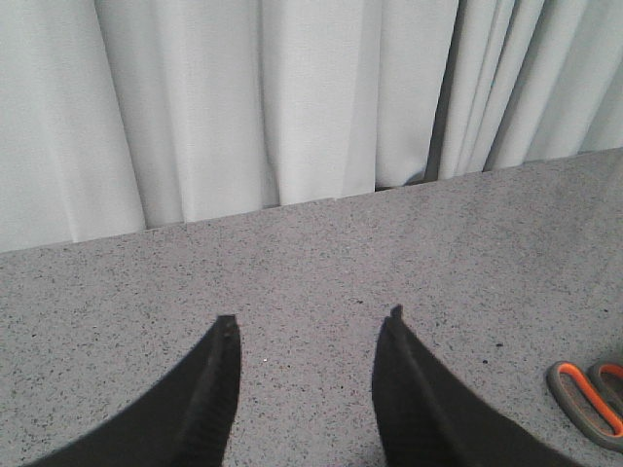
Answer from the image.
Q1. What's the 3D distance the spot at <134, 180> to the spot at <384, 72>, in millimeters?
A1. approximately 304 mm

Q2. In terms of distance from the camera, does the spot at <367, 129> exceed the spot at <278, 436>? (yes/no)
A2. yes

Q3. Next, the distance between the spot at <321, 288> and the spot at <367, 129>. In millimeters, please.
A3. approximately 200 mm

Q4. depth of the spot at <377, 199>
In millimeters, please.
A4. approximately 604 mm

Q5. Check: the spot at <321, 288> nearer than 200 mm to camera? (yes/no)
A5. no

